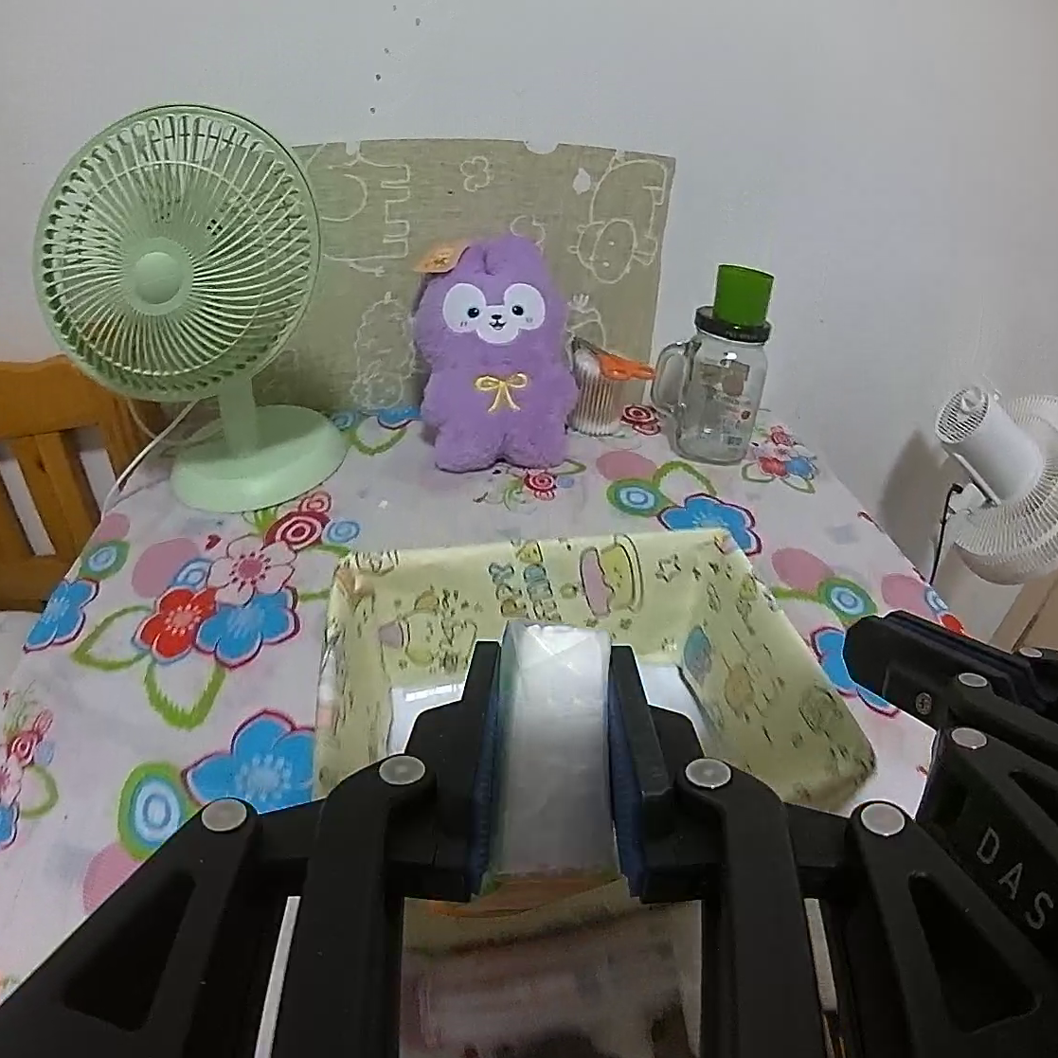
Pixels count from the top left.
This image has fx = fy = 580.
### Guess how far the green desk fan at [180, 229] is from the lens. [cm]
27.4 cm.

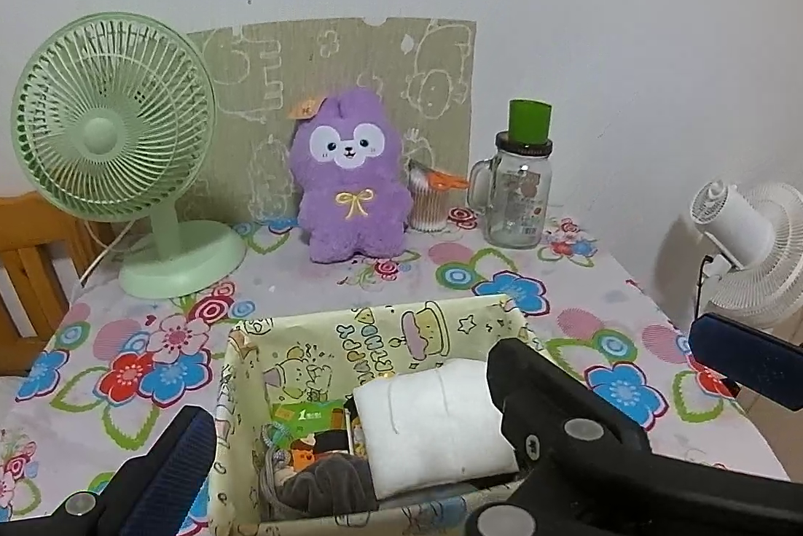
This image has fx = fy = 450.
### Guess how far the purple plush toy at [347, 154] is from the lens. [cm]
51.6 cm.

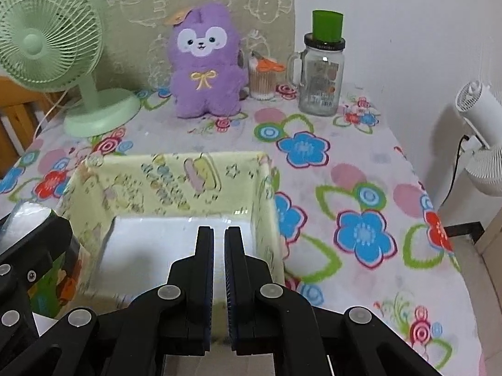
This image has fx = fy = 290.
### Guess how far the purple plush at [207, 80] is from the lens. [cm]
47.6 cm.

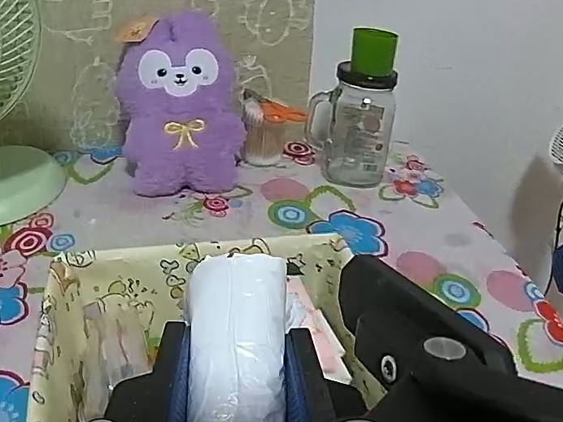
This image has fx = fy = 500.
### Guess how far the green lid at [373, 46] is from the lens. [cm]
51.7 cm.

